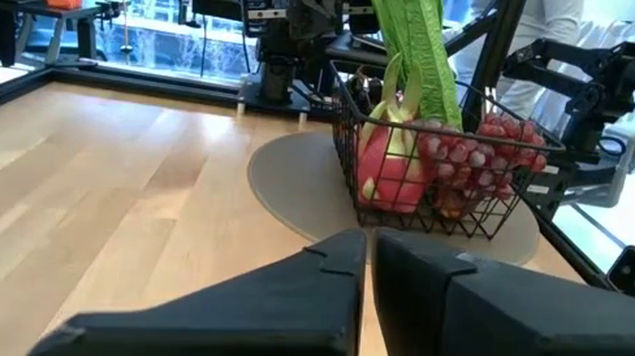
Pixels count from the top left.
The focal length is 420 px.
Which is at less depth: the spot at column 427, row 300 or the spot at column 603, row 238?
the spot at column 427, row 300

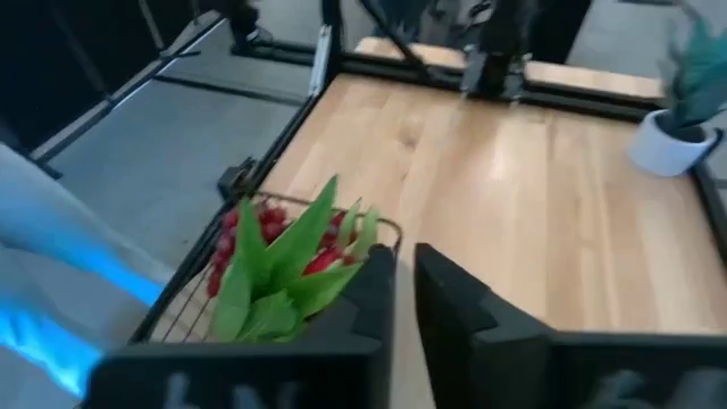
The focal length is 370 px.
Which is at less depth: the spot at column 133, row 150 or the spot at column 429, row 168?
the spot at column 429, row 168

